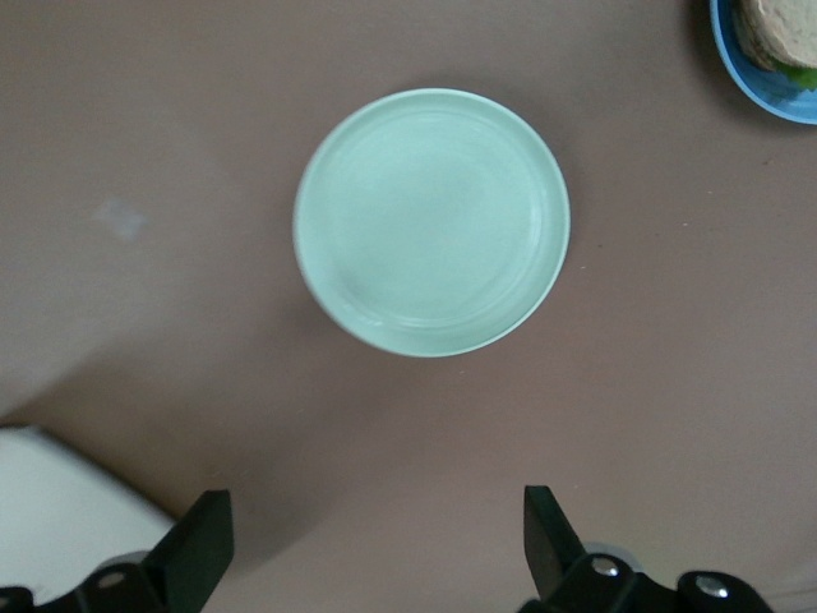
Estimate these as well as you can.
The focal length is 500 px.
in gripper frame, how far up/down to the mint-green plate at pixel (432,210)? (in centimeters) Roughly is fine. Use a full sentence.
The up/down offset of the mint-green plate at pixel (432,210) from the tool axis, in the gripper frame, is 12 centimeters up.
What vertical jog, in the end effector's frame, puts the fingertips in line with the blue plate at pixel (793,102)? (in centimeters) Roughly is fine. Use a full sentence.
The gripper's vertical error to the blue plate at pixel (793,102), expressed in its own frame, is 19 centimeters up.
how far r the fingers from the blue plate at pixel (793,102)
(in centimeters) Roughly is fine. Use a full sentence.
From the fingertips, the distance to the blue plate at pixel (793,102) comes to 38 centimeters.
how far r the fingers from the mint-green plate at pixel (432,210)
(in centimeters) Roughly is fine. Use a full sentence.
From the fingertips, the distance to the mint-green plate at pixel (432,210) comes to 25 centimeters.
